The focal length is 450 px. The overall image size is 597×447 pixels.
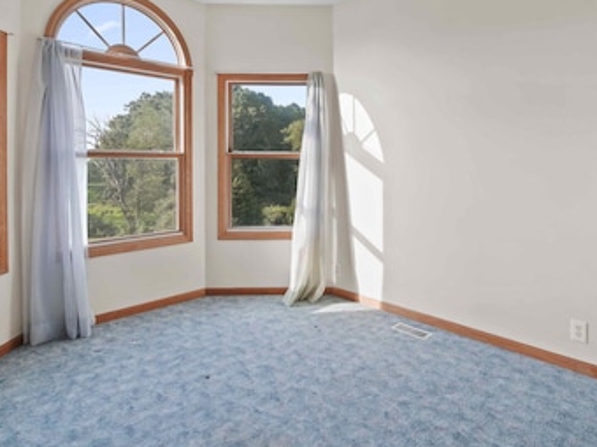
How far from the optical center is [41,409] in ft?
8.28

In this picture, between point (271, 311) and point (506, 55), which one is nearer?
point (506, 55)

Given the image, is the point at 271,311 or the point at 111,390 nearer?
the point at 111,390

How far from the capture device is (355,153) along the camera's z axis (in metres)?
3.98

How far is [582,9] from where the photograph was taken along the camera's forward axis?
2.41 m

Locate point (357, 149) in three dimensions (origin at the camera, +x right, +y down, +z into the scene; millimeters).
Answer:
(548, -687, 3963)

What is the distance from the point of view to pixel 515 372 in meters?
2.72

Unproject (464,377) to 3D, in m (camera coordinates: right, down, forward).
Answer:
(0.98, 0.88, 2.69)

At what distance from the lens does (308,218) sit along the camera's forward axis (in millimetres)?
4018

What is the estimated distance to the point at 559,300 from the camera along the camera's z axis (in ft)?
9.02

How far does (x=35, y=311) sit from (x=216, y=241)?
154 cm

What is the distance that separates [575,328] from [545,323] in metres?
0.18

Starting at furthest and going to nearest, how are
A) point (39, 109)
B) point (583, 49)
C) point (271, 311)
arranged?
1. point (271, 311)
2. point (39, 109)
3. point (583, 49)

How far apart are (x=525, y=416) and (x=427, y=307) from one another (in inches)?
51.7

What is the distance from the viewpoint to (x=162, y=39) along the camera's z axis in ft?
12.6

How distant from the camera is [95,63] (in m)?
3.47

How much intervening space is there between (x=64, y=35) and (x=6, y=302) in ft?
6.41

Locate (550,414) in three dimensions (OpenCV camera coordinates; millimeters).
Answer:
(1268, 938, 2286)

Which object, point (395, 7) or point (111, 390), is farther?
point (395, 7)

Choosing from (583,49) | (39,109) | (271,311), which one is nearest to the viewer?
(583,49)

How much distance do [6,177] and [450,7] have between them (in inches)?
132

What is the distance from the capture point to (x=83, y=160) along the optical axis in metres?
3.37

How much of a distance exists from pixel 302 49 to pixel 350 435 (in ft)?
10.6
